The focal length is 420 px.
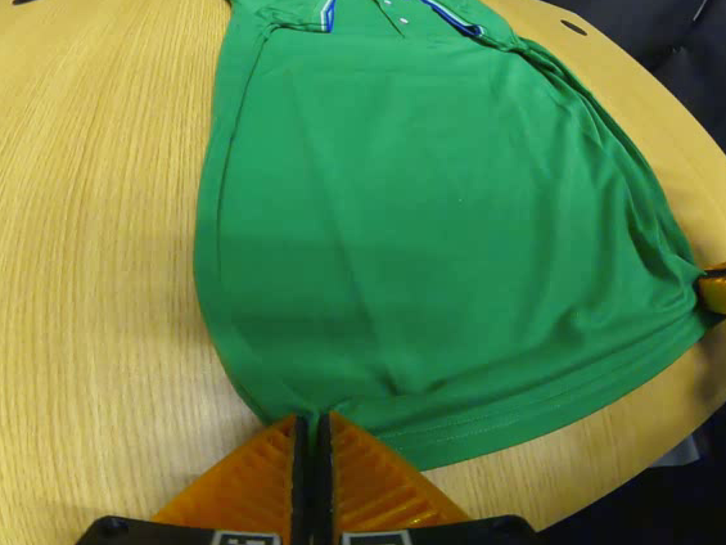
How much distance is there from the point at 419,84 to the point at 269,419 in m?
0.240

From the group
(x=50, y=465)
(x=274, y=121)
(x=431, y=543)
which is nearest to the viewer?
(x=431, y=543)

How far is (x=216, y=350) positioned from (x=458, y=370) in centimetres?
9.2

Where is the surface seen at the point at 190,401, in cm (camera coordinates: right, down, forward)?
(-5.8, 5.2, 12.7)

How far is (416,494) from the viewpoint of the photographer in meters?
0.094

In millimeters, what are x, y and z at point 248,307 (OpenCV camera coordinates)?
(-42, 15, 148)

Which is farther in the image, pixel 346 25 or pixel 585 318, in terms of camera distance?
pixel 346 25

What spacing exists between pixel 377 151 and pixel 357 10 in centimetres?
21.7

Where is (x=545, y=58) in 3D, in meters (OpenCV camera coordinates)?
(0.181, -0.226, 0.315)

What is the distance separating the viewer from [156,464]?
0.113 meters

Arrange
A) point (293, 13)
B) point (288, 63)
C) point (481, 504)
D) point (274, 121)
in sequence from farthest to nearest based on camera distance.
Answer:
point (293, 13)
point (288, 63)
point (274, 121)
point (481, 504)

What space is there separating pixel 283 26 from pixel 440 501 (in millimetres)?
331

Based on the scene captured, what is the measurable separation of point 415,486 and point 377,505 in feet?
0.045

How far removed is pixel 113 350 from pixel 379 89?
0.218 meters

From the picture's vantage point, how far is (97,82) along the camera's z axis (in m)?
0.192

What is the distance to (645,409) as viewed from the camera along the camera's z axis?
16.8cm

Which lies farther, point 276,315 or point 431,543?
point 276,315

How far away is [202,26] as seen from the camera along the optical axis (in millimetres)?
247

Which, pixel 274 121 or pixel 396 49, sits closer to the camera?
pixel 274 121

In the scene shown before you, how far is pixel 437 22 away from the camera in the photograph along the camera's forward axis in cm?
32.1

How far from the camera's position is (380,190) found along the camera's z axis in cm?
18.7

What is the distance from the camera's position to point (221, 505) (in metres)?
0.085

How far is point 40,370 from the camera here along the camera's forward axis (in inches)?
4.49
